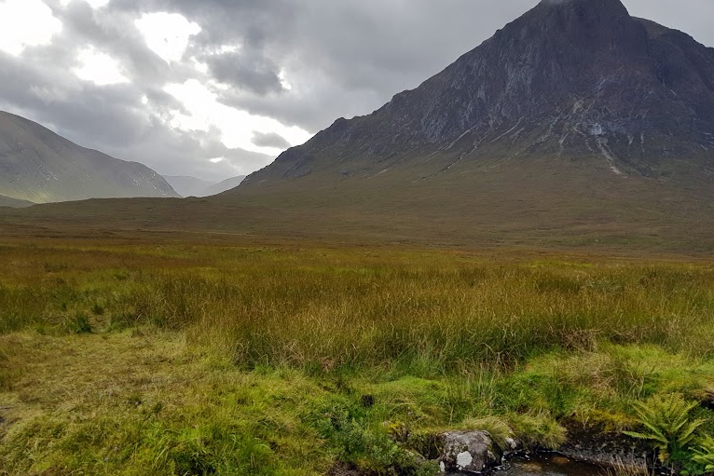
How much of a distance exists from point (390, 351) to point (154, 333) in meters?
4.69

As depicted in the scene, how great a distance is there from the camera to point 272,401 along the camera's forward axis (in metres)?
5.02

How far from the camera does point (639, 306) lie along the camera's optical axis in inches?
343

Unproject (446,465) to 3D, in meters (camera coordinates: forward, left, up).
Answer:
(4.51, -0.95, -2.44)

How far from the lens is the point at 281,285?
11522 millimetres

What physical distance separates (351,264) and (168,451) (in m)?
18.8

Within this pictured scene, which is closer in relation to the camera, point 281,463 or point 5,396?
point 281,463

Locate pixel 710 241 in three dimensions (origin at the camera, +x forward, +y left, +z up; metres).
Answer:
(75.38, -59.81, -0.86)

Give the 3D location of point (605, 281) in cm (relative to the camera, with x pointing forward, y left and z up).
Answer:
(1313, -743, -135)

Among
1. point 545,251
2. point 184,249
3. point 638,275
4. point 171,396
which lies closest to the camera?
point 171,396

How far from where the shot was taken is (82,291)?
1090cm

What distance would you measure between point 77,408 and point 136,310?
5060 mm

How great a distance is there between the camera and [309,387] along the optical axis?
5.61 meters

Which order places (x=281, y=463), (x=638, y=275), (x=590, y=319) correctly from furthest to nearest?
(x=638, y=275) → (x=590, y=319) → (x=281, y=463)

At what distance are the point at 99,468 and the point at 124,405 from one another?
3.58 feet

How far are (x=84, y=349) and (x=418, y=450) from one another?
587cm

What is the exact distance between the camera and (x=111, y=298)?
10.1 metres

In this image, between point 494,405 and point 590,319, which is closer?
point 494,405

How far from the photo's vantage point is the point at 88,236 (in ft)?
159

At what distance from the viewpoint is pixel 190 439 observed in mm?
3843

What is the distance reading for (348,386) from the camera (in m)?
5.85

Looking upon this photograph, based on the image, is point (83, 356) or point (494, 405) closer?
point (494, 405)

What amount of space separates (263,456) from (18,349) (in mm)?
5191
